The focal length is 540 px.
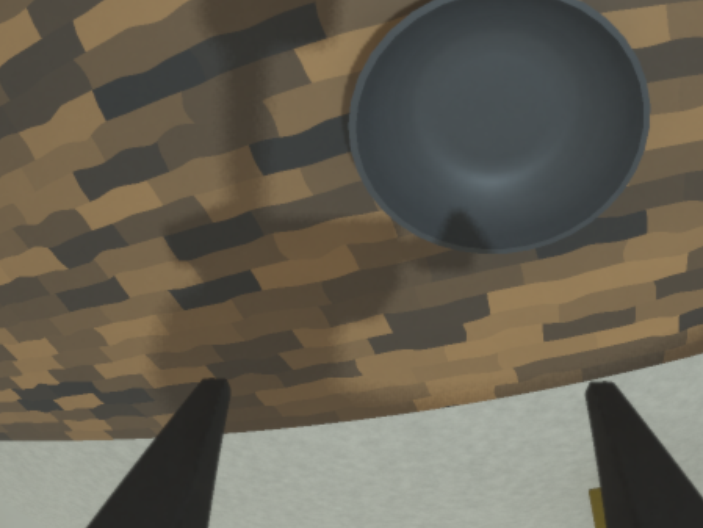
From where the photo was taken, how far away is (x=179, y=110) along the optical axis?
0.24 metres

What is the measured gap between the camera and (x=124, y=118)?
0.25m

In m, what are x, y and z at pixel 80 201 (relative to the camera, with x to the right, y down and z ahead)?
(-0.158, -0.035, 0.284)

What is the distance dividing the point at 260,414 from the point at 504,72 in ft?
1.03

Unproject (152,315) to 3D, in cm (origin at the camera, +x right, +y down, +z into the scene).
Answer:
(-13.4, 3.5, 34.4)

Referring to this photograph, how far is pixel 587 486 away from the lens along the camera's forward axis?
2463mm

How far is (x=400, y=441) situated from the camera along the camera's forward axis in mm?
2203

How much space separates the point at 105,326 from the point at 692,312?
40.3 centimetres

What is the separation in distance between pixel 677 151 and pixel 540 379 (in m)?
0.19

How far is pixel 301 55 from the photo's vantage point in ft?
0.72

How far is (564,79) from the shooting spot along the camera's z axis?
0.21 metres

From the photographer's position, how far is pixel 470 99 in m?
0.22

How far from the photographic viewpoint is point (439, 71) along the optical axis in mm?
214

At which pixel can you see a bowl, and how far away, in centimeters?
(500,118), 22.5 centimeters
